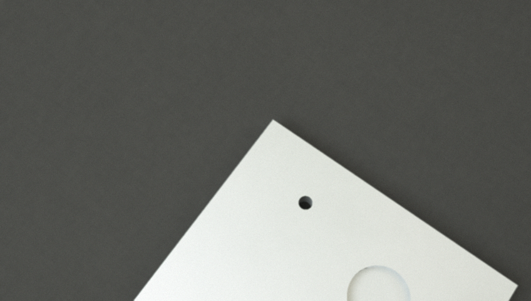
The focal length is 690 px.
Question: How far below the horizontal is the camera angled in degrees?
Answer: 72

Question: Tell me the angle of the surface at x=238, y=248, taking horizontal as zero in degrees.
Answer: 0

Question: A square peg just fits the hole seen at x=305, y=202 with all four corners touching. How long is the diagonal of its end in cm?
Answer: 0.7

